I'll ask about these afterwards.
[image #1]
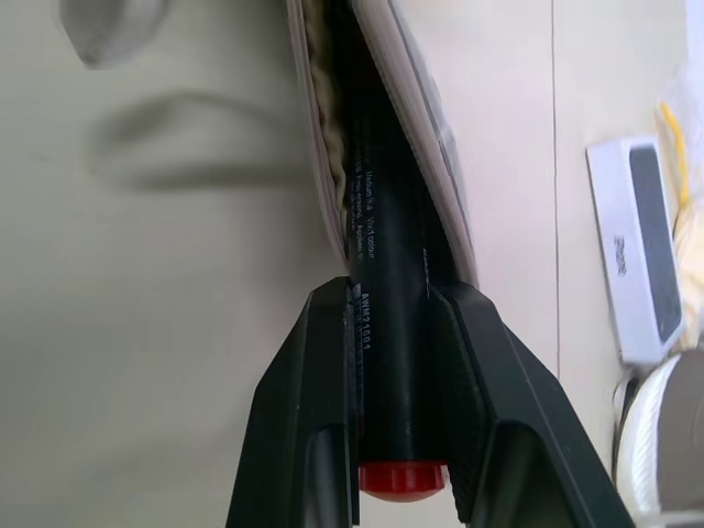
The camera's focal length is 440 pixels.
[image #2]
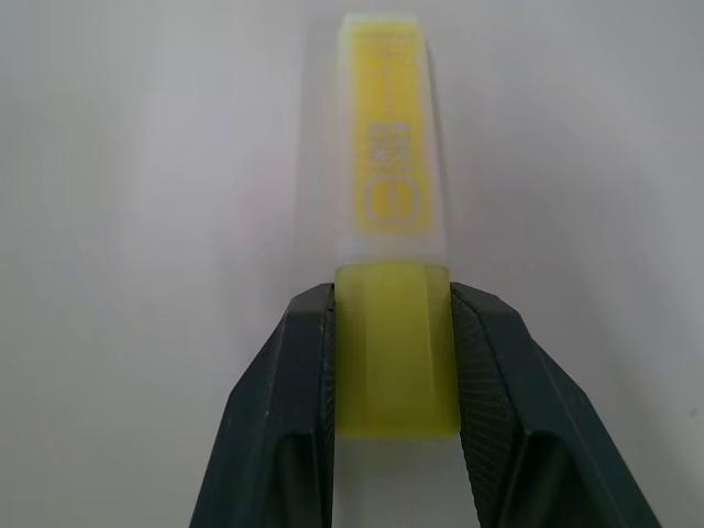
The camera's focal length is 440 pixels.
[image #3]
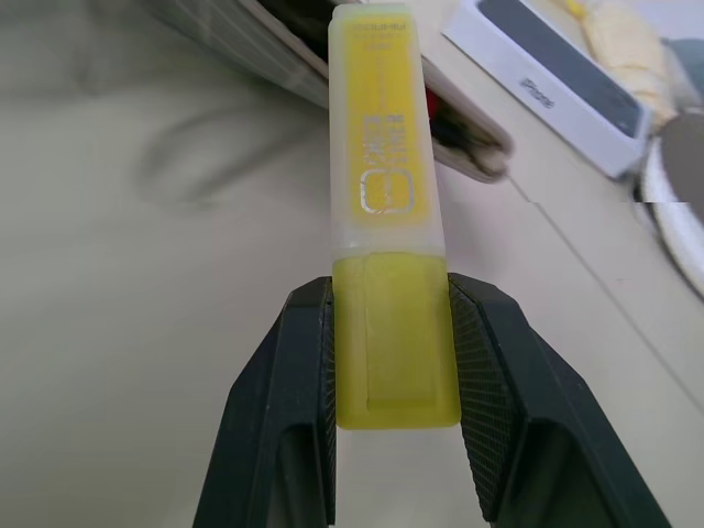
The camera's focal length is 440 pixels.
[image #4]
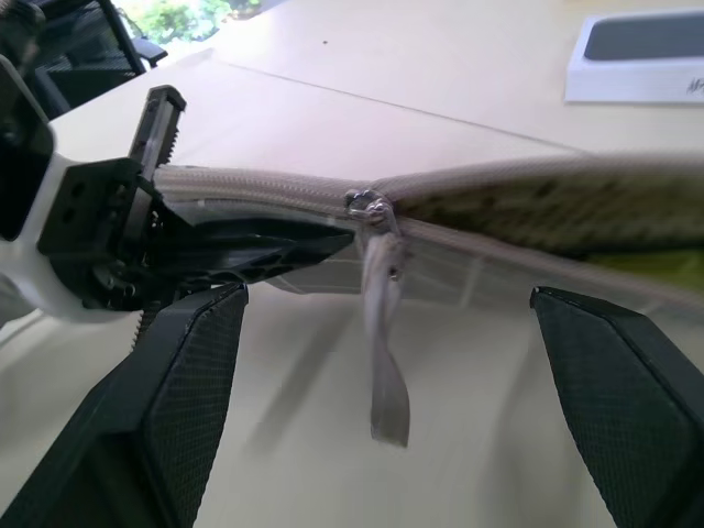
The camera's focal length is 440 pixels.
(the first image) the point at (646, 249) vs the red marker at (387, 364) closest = red marker at (387, 364)
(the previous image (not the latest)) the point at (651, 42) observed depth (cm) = 41.7
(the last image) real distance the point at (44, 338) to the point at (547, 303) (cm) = 28.6
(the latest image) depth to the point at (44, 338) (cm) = 26.3
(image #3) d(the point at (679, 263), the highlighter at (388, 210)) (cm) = 30.0
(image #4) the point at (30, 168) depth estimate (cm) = 14.9
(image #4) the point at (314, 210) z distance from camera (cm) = 11.1
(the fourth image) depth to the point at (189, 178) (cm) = 13.5
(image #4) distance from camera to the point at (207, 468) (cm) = 7.8
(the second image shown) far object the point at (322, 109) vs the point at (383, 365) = point at (322, 109)
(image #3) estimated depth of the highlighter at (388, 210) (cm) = 9.5
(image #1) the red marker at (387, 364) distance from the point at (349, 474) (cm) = 2.3
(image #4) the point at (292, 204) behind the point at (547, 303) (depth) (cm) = 2.1
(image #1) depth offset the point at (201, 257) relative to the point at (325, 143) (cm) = 2.6
